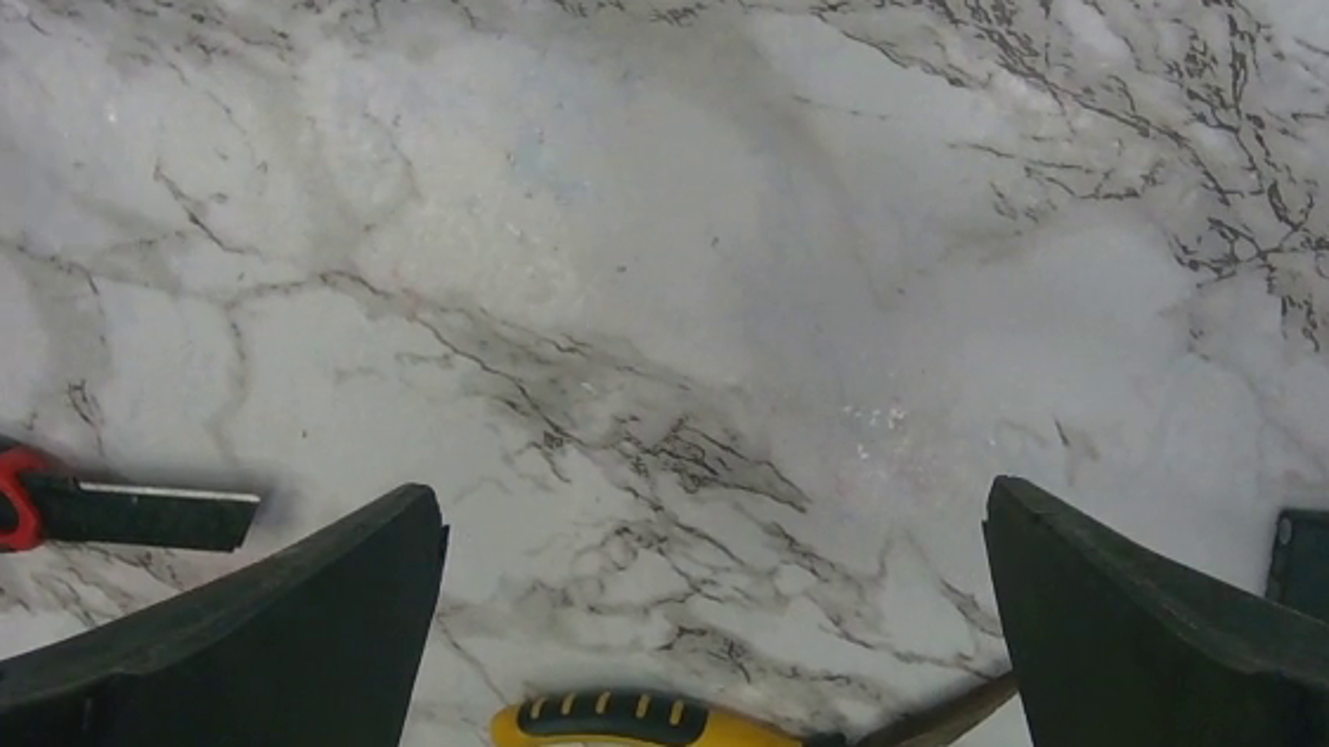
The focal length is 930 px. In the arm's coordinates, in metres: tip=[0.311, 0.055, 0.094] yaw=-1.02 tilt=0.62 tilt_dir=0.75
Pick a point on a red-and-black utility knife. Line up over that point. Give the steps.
Red-and-black utility knife: at (36, 497)
Going straight down, the gripper lands at: (772, 372)
Gap right in the image ~ -0.203 m
Gap up in the image ~ -0.036 m
Image right, in the arm's axes = (cos(yaw), sin(yaw)) = (cos(-1.02), sin(-1.02)) = (0.523, -0.852)
Image up, in the arm's axes = (-sin(yaw), cos(yaw)) = (0.852, 0.523)
Move = gap right * image right + gap up * image up = -0.203 * (0.523, -0.852) + (-0.036) * (0.852, 0.523) = (-0.137, 0.154) m
Goal = tip + move = (0.311, 0.055) + (-0.137, 0.154) = (0.174, 0.209) m
Length of the move = sqrt((-0.137)**2 + 0.154**2) = 0.206 m
Lined up to begin with (within 0.02 m)? 0.206 >= 0.02, so no
